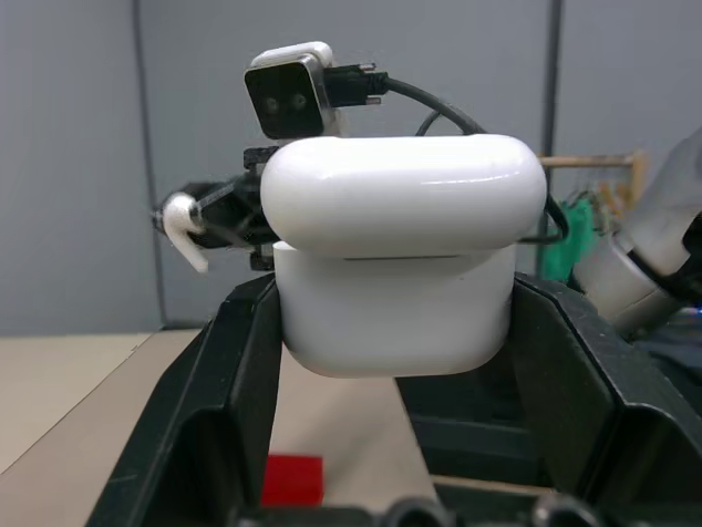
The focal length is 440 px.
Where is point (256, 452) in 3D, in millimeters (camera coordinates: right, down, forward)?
(-15, 30, 69)

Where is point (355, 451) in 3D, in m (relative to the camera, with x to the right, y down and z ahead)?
(0.005, 0.171, 0.395)

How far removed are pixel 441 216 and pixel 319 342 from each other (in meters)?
0.04

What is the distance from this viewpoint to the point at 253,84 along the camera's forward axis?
0.22 m

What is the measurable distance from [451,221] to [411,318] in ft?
0.08

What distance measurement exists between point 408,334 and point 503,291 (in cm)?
2.1

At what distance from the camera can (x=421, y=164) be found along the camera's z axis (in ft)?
0.24

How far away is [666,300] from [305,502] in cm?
28.3

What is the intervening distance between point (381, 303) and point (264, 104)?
0.17 m

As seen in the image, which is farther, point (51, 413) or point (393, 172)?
point (51, 413)

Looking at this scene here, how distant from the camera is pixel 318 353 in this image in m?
0.09

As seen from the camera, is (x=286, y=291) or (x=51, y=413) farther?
(x=51, y=413)

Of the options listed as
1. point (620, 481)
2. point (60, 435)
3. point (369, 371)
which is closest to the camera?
point (620, 481)

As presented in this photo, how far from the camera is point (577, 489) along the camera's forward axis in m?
0.07

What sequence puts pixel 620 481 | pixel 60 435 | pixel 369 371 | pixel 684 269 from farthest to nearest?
pixel 60 435
pixel 684 269
pixel 369 371
pixel 620 481

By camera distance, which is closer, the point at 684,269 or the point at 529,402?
the point at 529,402

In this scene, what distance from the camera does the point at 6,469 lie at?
0.39 m

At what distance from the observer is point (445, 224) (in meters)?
0.07

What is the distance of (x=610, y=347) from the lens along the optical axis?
6.5cm

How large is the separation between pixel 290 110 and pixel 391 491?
29.2 cm

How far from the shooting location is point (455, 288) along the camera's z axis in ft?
0.28

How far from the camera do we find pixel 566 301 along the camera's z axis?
78 mm

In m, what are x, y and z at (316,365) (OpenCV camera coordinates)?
(-0.007, 0.022, 0.091)
